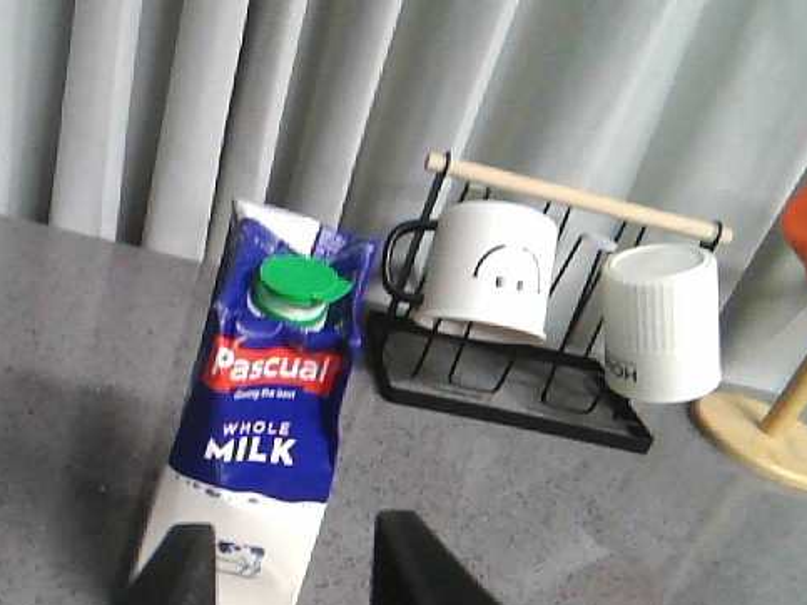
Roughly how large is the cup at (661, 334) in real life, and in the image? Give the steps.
True span ≈ 11.8 cm
Opposite edges: (658, 244), (664, 401)
Apparent span = √((664 - 658)² + (401 - 244)²) = 157 px
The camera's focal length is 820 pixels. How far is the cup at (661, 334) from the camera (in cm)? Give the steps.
Distance from the camera = focal length · true span / apparent span = 820 · 11.8 / 157 = 61.6 cm
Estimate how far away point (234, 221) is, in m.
0.336
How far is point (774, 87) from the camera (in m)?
0.710
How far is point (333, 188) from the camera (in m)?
0.741
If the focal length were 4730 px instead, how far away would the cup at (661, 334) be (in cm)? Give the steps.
Distance from the camera = focal length · true span / apparent span = 4730 · 11.8 / 157 = 355.5 cm
